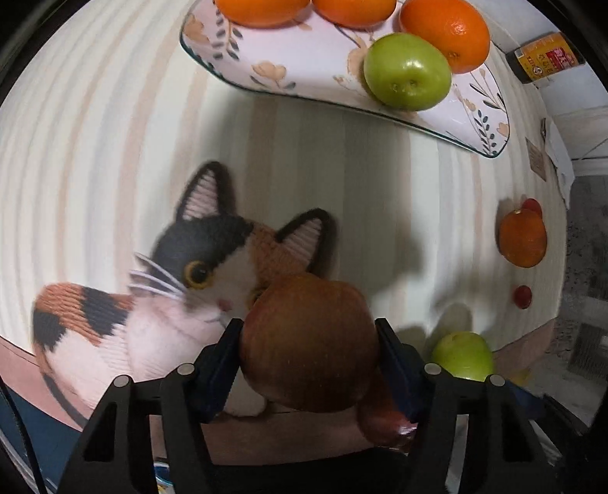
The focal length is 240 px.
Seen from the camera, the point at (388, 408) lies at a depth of 10.1 cm.
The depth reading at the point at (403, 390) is 6.6 cm.
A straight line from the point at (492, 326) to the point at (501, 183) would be 14.7 cm long.
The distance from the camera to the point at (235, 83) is 9.3 cm.
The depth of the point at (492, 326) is 17.8 cm.
